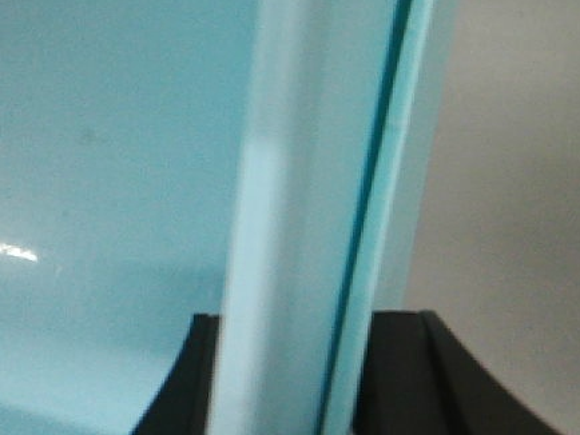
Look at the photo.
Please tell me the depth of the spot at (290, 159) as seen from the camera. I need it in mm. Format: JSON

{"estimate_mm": 76}

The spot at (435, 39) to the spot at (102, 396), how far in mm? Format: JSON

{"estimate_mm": 135}

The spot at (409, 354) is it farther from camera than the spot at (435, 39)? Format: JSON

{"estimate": false}

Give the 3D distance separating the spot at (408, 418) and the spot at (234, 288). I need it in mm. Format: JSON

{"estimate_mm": 28}

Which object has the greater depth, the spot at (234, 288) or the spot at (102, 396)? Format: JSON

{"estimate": "spot at (102, 396)"}

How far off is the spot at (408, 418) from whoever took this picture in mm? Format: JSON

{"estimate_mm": 87}

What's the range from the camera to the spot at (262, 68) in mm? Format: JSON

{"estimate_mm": 157}

